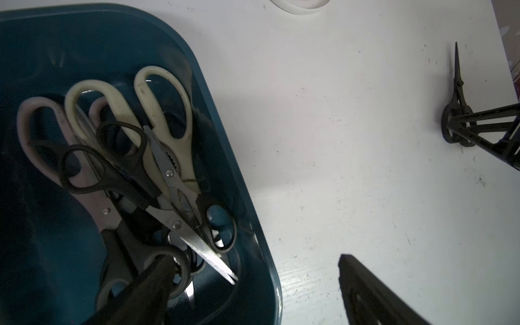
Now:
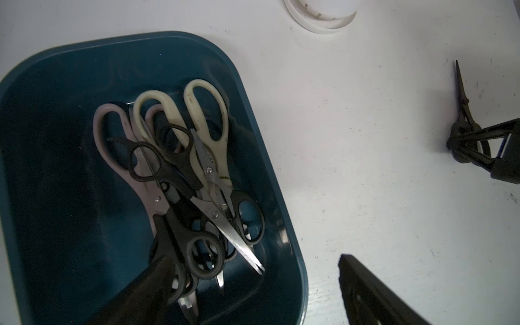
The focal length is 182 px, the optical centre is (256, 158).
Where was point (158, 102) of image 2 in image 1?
[102, 95]
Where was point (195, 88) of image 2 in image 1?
[149, 76]
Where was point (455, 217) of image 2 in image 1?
[430, 204]
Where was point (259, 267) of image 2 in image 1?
[231, 276]
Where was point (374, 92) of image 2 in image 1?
[353, 79]
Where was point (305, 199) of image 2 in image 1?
[282, 196]
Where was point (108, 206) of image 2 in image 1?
[46, 222]
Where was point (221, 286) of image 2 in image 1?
[191, 298]
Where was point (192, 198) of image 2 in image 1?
[148, 208]
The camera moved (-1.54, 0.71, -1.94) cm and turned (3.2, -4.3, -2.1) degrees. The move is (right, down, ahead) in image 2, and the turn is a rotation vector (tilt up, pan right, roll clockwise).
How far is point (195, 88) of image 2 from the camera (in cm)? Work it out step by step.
In image 1: (149, 76)
Lens distortion: small
Without the rotation = (149, 76) rotated by (-3.2, 4.3, 2.1) degrees = (171, 87)
Disparity in x = 171 - 195 = -24 px
Pixels from centre = 171 - 256 = -85 px
Depth = (focal length * move right - pixels from centre * move ahead) / disparity = (182 * (-1.54) - (-85) * (-1.94)) / (-24) = (-280.28 - 164.9) / (-24) = -445.18 / (-24) = 18.5 cm
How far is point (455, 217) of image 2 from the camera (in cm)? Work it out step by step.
In image 1: (430, 204)
Lens distortion: small
Without the rotation = (430, 204) rotated by (-3.2, 4.3, 2.1) degrees = (460, 227)
Disparity in y = 227 - 217 = 10 px
Pixels from centre = 227 - 158 = 69 px
Depth = (focal length * move down - pixels from centre * move ahead) / disparity = (182 * 0.71 - 69 * (-1.94)) / 10 = (129.22 - (-133.86)) / 10 = 263.08 / 10 = 26.3 cm
